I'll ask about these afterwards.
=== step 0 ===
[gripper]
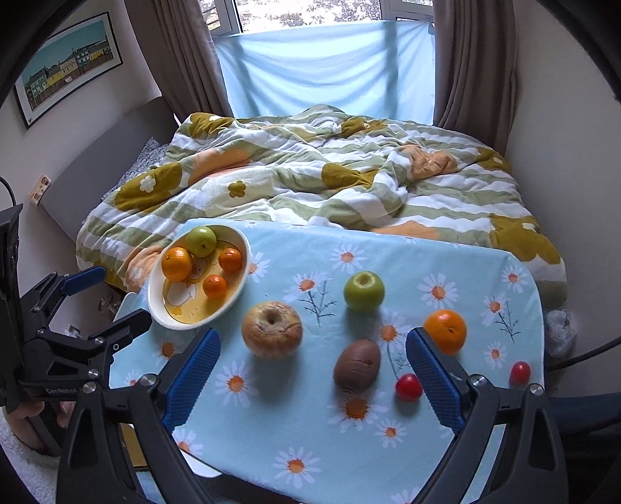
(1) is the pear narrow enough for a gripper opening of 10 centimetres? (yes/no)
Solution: Yes.
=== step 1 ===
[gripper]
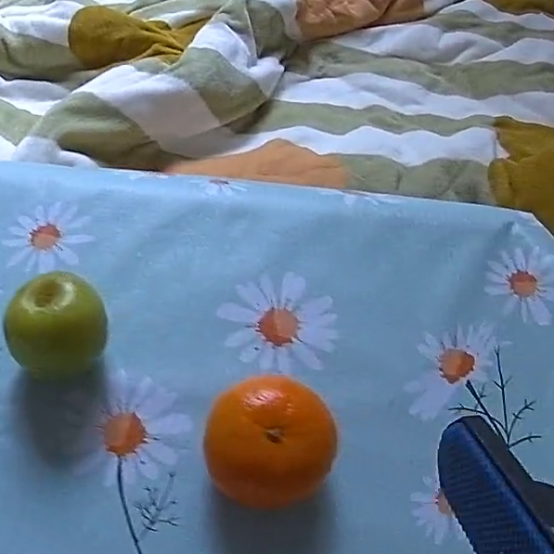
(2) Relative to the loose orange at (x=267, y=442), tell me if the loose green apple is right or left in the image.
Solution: Left.
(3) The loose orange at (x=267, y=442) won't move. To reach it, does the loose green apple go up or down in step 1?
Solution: Down.
